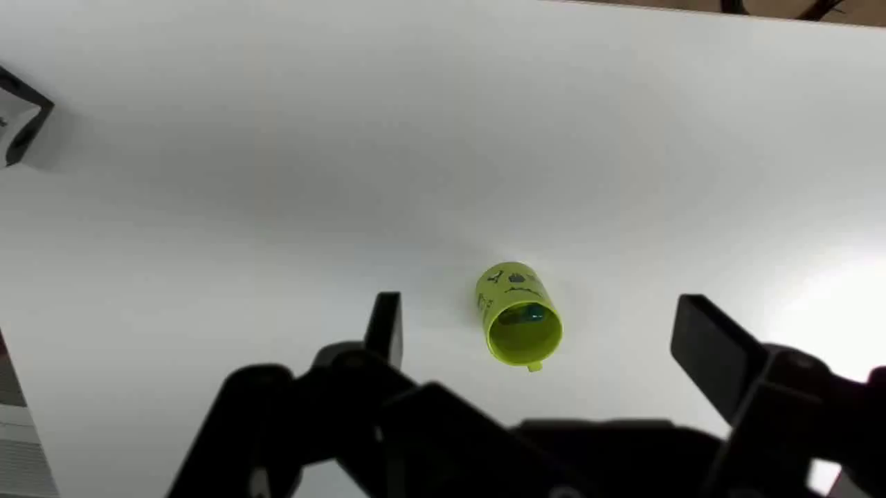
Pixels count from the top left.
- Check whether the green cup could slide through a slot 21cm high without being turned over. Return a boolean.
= true
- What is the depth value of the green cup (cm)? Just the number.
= 60.0
